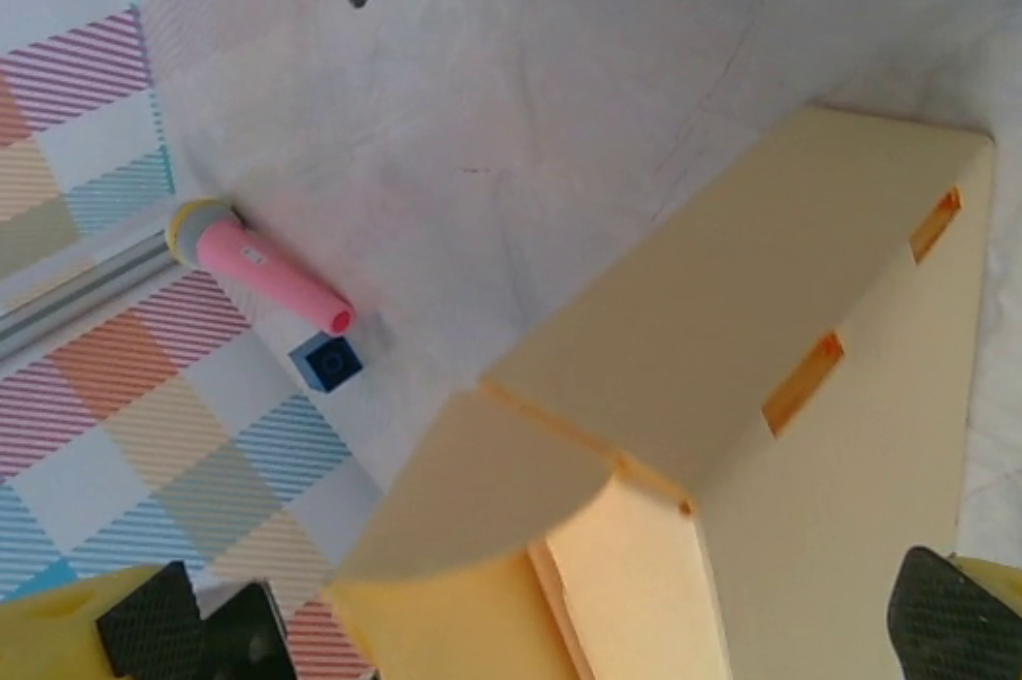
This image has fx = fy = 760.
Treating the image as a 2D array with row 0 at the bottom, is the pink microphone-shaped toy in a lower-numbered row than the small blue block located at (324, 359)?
No.
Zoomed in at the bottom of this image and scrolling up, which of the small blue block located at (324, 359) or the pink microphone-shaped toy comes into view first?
The small blue block.
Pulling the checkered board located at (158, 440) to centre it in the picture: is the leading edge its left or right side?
Right.
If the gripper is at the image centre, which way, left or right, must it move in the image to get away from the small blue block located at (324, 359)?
Right.
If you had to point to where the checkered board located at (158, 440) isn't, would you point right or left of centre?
Right.
